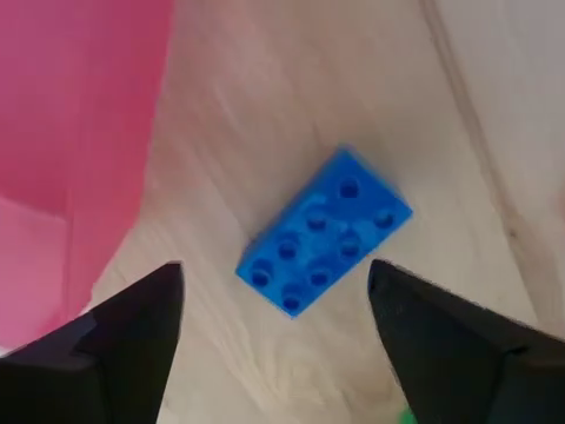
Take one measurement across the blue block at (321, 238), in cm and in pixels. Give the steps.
Physical size ≈ 6.4 cm
Edges: (266, 298), (379, 177)
Apparent size = √((379 − 266)² + (298 − 177)²) = 166 px
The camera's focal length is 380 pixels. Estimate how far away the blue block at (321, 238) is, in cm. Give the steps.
Distance from the camera = focal length × physical size / apparent size = 380 × 6.4 / 166 = 14.7 cm
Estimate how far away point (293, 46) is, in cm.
13.6
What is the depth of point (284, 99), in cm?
14.4
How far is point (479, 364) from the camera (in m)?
0.07
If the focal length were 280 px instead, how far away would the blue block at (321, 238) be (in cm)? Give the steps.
Distance from the camera = focal length × physical size / apparent size = 280 × 6.4 / 166 = 10.8 cm
